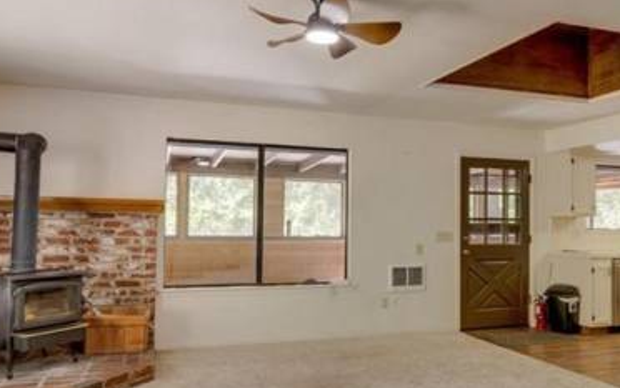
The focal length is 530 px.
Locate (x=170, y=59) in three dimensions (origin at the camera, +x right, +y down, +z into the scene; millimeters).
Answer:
(-1013, -993, 4034)

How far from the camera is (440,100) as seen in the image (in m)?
5.07

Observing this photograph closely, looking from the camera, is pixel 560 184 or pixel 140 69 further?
pixel 560 184

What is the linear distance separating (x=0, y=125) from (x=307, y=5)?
11.2 ft

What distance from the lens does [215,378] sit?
4188 mm

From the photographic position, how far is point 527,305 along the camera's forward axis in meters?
6.30

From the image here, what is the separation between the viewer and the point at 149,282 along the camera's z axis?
199 inches

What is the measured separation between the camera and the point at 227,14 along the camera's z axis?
3.13 m

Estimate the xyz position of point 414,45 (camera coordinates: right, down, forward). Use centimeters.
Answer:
(71, -99, 353)

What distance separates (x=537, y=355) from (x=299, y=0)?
155 inches

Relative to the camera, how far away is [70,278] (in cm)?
420

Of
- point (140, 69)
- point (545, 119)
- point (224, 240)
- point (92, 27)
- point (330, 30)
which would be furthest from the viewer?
point (224, 240)

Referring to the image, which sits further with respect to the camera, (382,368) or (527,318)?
(527,318)

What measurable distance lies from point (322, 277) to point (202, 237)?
1773 mm

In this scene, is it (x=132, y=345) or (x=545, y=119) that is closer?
(x=132, y=345)

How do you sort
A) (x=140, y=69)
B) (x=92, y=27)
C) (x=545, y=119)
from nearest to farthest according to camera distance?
(x=92, y=27) → (x=140, y=69) → (x=545, y=119)

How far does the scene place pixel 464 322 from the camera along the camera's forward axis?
19.9ft

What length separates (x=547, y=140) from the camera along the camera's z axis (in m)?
6.50

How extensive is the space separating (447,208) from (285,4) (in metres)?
3.84

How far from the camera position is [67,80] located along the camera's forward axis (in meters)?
4.78

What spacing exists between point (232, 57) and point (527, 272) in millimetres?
4548

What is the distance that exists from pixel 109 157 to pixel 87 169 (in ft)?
0.72

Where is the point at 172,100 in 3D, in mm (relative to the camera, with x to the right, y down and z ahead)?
(-1332, -911, 5354)
